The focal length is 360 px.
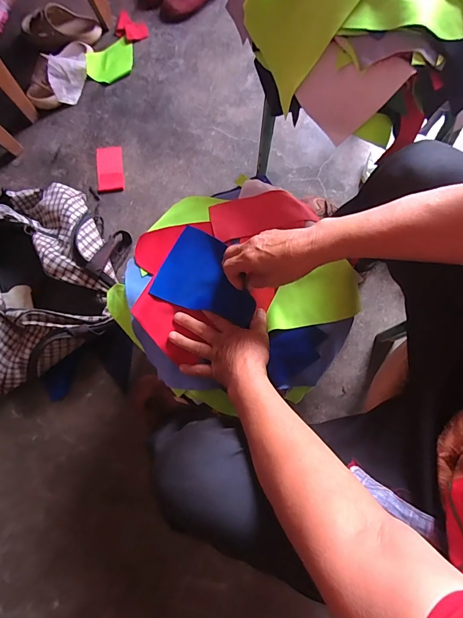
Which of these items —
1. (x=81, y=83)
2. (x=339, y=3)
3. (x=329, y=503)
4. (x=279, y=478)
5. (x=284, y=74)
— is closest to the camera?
(x=329, y=503)

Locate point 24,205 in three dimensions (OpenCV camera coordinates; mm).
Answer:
(-498, -248, 866)

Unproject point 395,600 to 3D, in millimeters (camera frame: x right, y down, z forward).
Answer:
(95, 168, 207)

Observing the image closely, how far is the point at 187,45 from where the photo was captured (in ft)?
3.336

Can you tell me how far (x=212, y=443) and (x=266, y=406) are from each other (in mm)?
67

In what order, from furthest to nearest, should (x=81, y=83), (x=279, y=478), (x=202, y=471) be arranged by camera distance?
(x=81, y=83), (x=202, y=471), (x=279, y=478)

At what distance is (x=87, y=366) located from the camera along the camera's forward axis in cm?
82.1

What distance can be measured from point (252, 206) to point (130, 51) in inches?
31.64

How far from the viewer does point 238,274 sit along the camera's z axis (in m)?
0.449

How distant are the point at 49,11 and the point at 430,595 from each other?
55.65 inches

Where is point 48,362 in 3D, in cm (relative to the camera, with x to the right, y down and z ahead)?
(-38.7, 11.3, 76.4)

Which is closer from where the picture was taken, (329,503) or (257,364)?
(329,503)

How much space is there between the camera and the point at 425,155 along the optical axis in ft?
1.265

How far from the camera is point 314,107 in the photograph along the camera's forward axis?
0.447 meters

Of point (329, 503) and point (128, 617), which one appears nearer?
point (329, 503)

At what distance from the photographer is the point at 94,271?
767 millimetres

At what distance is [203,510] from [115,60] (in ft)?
3.804

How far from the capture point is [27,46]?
3.366 feet

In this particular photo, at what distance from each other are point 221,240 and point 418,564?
0.421 meters

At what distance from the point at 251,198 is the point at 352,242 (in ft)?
0.743

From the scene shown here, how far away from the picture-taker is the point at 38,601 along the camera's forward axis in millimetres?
715

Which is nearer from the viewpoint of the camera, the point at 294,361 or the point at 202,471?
the point at 202,471

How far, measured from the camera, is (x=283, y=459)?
317 millimetres
